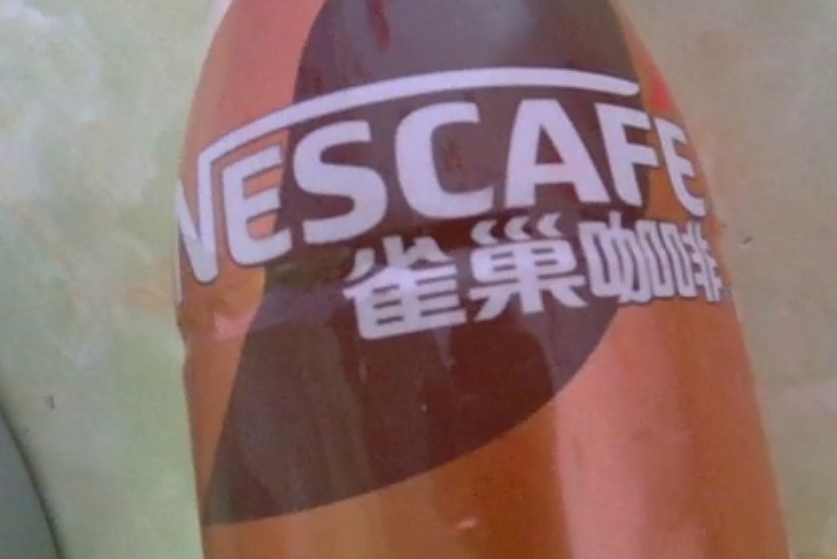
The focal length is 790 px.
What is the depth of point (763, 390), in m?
0.105
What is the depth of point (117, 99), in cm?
13.8
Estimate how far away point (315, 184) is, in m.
0.062
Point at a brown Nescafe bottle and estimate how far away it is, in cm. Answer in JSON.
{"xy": [493, 519], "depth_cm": 5.6}
